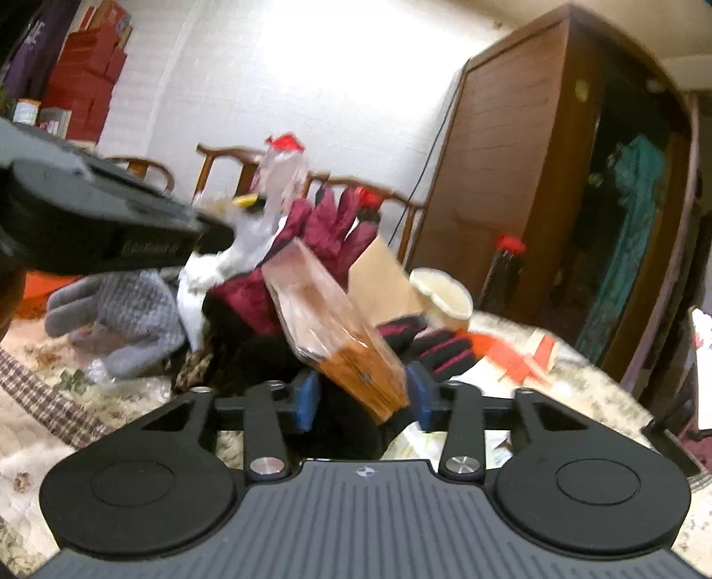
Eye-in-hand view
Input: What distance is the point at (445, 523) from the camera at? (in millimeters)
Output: about 43 mm
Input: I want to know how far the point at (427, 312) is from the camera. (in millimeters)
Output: about 371 mm
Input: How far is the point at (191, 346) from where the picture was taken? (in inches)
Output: about 9.0 in
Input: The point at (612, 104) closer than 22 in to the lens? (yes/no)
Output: no
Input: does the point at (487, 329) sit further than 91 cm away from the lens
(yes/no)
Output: no
